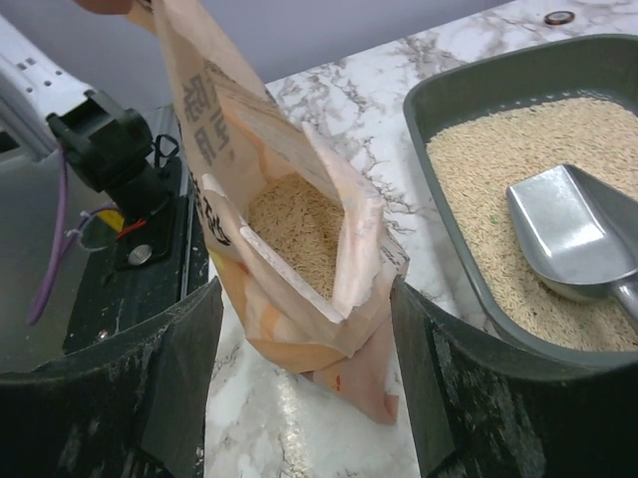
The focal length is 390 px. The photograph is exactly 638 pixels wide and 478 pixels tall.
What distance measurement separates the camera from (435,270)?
0.350 meters

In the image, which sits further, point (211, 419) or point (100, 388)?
point (211, 419)

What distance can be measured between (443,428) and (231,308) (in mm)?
317

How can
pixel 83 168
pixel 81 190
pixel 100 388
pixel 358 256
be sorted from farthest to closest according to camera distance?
pixel 81 190 > pixel 83 168 > pixel 358 256 > pixel 100 388

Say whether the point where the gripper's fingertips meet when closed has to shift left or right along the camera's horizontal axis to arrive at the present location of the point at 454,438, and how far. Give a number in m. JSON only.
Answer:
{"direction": "right", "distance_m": 0.033}

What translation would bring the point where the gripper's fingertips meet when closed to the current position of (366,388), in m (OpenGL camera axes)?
(0.037, -0.083, -0.121)

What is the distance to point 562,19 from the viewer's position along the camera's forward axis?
568mm

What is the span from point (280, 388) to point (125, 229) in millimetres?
305

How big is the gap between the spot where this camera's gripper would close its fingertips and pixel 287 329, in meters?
0.074

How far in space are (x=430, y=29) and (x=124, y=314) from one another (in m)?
0.635

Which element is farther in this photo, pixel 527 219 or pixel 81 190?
pixel 81 190

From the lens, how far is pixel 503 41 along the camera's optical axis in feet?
1.878

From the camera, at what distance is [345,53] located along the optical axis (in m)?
0.690

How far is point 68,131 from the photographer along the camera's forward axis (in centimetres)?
38.8

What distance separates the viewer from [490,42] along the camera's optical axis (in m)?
0.581

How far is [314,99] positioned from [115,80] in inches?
14.21

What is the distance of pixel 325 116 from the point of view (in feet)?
1.840

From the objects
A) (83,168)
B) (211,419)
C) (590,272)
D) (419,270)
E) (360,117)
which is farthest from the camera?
(360,117)

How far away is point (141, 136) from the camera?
0.426 metres

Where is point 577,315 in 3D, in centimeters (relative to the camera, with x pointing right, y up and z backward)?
(18.8, -5.4, -28.4)

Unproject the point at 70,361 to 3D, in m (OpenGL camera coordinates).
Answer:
(-0.051, -0.025, -0.079)

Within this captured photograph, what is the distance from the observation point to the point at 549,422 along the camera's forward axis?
0.051 metres

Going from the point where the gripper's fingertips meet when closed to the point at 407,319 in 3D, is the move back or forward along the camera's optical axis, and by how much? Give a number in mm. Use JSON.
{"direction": "back", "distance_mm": 28}

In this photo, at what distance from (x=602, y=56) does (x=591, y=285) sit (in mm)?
317

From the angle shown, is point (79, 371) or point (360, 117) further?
point (360, 117)

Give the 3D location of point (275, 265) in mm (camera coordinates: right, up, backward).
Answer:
(-20, -11, -171)

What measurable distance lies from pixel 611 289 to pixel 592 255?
62 mm
